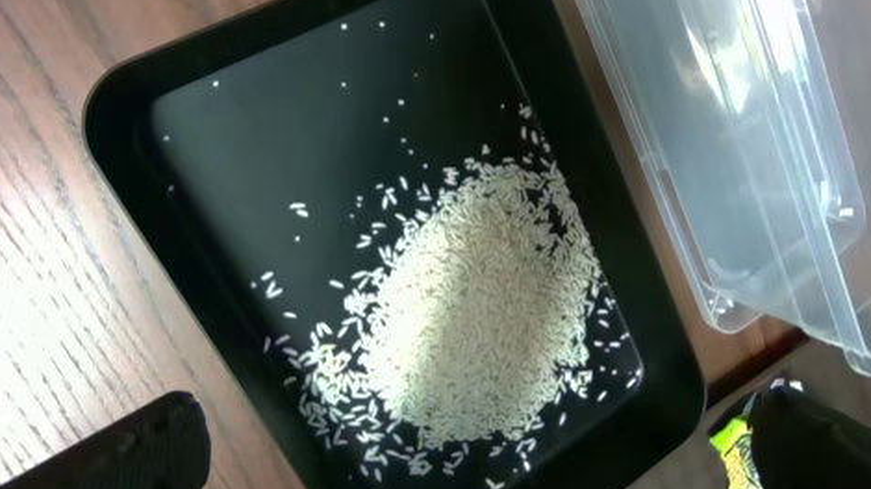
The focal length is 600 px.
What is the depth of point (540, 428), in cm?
31.7
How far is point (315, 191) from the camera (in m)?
0.261
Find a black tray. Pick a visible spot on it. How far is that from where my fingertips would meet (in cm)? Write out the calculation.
Where the fingertips would meet: at (469, 422), depth ≈ 9.5 cm
Black tray: at (238, 130), depth ≈ 24.7 cm
Forward = object depth - fingertip depth = 24.7 - 9.5 = 15.2 cm
Right of the fingertips ≈ -9.7 cm
Down from the fingertips ≈ -6.6 cm
Total distance = √(forward² + right² + down²) = √(15.2² + (-9.7)² + (-6.6)²) = 19.2 cm
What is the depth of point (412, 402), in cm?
28.8
